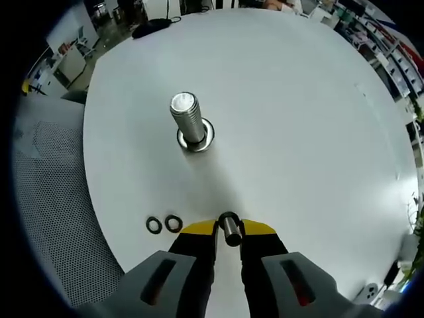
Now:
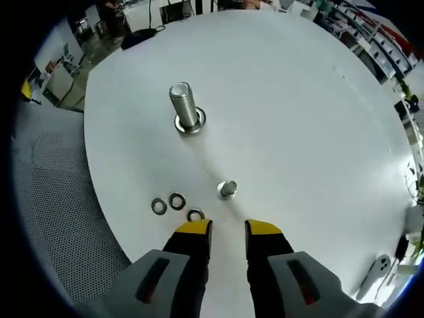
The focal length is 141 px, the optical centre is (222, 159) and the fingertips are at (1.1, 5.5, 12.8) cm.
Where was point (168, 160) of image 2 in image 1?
[168, 178]
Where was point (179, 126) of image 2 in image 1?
[182, 141]
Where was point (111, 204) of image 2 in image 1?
[106, 212]
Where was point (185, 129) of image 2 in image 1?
[190, 145]
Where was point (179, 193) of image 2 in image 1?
[176, 216]
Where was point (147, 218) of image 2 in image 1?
[141, 235]
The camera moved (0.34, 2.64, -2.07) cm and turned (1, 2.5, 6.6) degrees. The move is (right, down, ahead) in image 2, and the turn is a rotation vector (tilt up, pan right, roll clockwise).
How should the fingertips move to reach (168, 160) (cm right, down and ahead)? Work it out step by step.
In image 1: (168, 178)
Lens distortion: small
With the camera's turn undone = (168, 178) rotated by (-1, -2.5, -6.6) degrees = (163, 187)
Disparity in y = 187 − 160 = 27 px
Pixels from centre = 187 − 159 = 28 px
Depth = (focal length × move down − pixels from centre × move ahead) ÷ disparity = (141 × 2.64 − 28 × (-2.07)) ÷ 27 = (372.24 − (-57.96)) ÷ 27 = 430.2 ÷ 27 = 15.9 cm
Right of the camera ≈ -6.4 cm
Down from the camera ≈ 0.2 cm
From the fingertips = (right, down, depth) − fingertips = (-6.4, 0.2, 15.9) − (1.1, 5.5, 12.8) = (-7.5, -5.3, 3.1) cm
If I closed now, would that point be between the fingertips? no
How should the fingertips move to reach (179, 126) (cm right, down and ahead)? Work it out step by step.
In image 1: (182, 141)
Lens distortion: too large to triangulate
Estimated depth ≈ 14.8 cm
Right of the camera ≈ -4.8 cm
Down from the camera ≈ -3.7 cm
From the fingertips = (right, down, depth) − fingertips = (-4.8, -3.7, 14.8) − (1.1, 5.5, 12.8) = (-5.9, -9.2, 2.0) cm
If I closed now, would that point be between the fingertips? no
